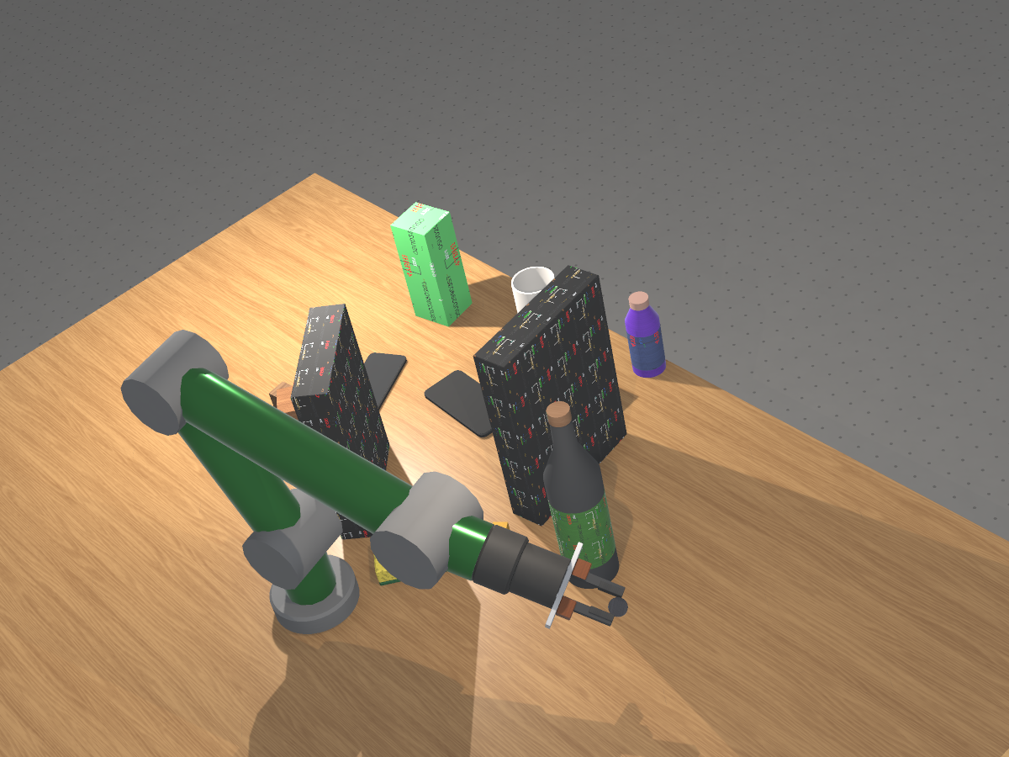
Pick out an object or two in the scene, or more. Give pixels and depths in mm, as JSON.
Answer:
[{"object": "phone", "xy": [462, 401], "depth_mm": 2470}]

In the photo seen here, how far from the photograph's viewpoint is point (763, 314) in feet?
11.343

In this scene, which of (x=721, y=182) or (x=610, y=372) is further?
(x=721, y=182)

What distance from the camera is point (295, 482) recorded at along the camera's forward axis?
6.217ft

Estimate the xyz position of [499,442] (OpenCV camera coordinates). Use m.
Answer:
(-0.008, 0.089, 2.178)

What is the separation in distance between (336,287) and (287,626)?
2.554ft

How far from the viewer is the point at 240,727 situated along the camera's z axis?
6.810ft

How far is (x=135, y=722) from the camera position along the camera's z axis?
2.114m

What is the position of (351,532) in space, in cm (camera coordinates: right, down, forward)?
(-22.2, 22.5, 228.9)

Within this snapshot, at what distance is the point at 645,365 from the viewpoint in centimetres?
242.9

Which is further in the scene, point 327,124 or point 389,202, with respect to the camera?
point 327,124

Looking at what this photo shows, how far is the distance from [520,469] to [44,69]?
3.339 metres

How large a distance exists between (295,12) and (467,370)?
107.82 inches

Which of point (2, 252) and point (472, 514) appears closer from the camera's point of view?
point (472, 514)

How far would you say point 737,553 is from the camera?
2146mm

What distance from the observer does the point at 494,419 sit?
7.041 feet

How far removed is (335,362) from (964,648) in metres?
0.905

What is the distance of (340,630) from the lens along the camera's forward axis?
7.122 ft
